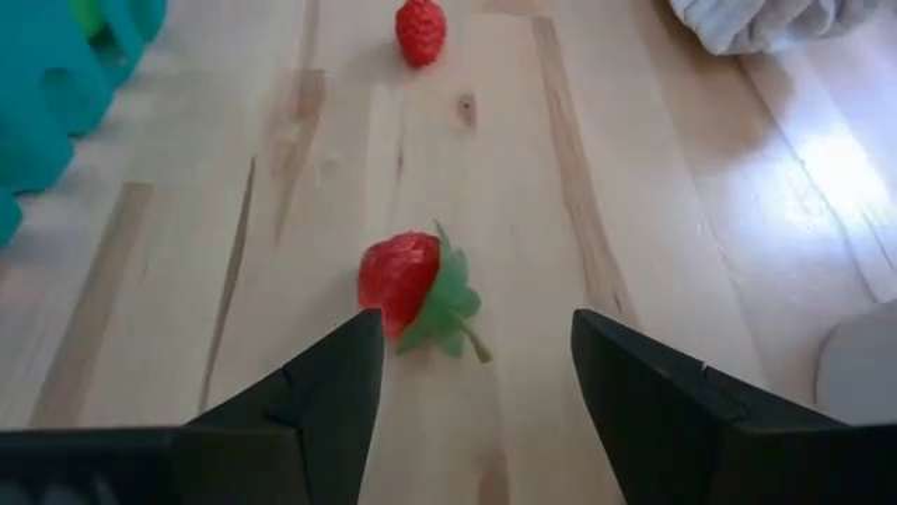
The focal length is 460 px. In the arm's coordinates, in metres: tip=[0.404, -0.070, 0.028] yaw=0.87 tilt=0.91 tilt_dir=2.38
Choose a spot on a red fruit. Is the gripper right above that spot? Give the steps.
Red fruit: pixel (415, 27)
Spot straight below the gripper: (472, 375)
Offset right in the picture ~ -0.023 m
Offset up in the picture ~ 0.145 m
Picture right, in the arm's axes = (cos(yaw), sin(yaw)) = (cos(0.87), sin(0.87)) = (0.645, 0.764)
Picture up, in the arm's axes = (-sin(yaw), cos(yaw)) = (-0.764, 0.645)
Move = offset right * picture right + offset up * picture up = -0.023 * (0.645, 0.764) + 0.145 * (-0.764, 0.645) = (-0.126, 0.076) m
Target = tip + move = (0.404, -0.070) + (-0.126, 0.076) = (0.278, 0.006) m
Distance to move = sqrt((-0.126)**2 + 0.076**2) = 0.147 m
Lined up (within 0.02 m)? 0.147 >= 0.02, so no
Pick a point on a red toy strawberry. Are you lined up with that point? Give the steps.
Red toy strawberry: pixel (412, 272)
Spot straight below the gripper: (472, 375)
Offset right in the picture ~ -0.019 m
Offset up in the picture ~ 0.026 m
Picture right, in the arm's axes = (cos(yaw), sin(yaw)) = (cos(0.87), sin(0.87)) = (0.645, 0.764)
Picture up, in the arm's axes = (-sin(yaw), cos(yaw)) = (-0.764, 0.645)
Move = offset right * picture right + offset up * picture up = -0.019 * (0.645, 0.764) + 0.026 * (-0.764, 0.645) = (-0.032, 0.002) m
Target = tip + move = (0.404, -0.070) + (-0.032, 0.002) = (0.372, -0.068) m
Distance to move = sqrt((-0.032)**2 + 0.002**2) = 0.032 m
Lined up (within 0.02 m)? 0.032 >= 0.02, so no
